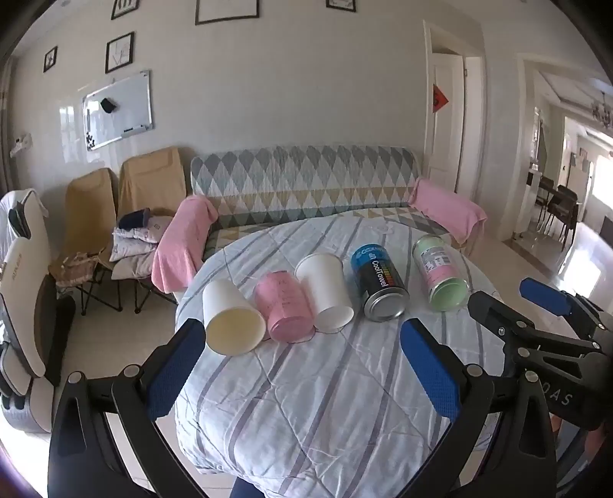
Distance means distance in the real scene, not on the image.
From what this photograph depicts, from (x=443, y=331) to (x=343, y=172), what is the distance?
4.236 feet

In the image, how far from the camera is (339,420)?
18.5 centimetres

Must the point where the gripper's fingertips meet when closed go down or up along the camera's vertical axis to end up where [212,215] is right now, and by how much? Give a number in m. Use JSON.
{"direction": "up", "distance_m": 0.245}

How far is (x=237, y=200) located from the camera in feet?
4.285

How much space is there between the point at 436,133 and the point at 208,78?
2371mm

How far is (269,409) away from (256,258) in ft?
0.914

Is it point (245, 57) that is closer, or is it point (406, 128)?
point (245, 57)

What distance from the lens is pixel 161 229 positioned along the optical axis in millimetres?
1133

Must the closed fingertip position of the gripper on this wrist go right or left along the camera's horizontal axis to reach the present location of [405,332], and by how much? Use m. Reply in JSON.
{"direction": "right", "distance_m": 0.050}

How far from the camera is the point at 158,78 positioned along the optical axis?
0.968 meters

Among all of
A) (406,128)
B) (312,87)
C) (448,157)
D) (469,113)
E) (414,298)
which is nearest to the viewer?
(414,298)

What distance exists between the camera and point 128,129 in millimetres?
1074

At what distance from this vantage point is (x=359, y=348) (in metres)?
0.261

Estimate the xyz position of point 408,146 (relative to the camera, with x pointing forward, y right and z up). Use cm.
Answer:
(161.1, 85.7, 84.7)

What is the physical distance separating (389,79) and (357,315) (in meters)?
1.762

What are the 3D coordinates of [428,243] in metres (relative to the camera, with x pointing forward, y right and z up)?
(0.354, 0.213, 0.015)

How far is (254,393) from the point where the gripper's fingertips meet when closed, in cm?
14.7

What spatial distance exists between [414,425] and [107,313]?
1.751 m

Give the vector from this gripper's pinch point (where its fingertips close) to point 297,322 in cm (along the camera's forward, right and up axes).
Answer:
(12.6, -0.4, -4.4)

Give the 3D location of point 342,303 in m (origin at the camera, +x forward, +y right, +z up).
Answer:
(0.268, 0.048, -0.059)

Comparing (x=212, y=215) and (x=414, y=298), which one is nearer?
(x=414, y=298)

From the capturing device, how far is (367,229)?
0.522 metres

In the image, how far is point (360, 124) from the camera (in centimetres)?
144.4

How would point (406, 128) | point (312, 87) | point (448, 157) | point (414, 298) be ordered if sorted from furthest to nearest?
point (448, 157)
point (406, 128)
point (312, 87)
point (414, 298)

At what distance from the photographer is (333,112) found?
1365 millimetres

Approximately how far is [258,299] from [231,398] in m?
0.121

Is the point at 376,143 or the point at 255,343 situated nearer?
the point at 255,343
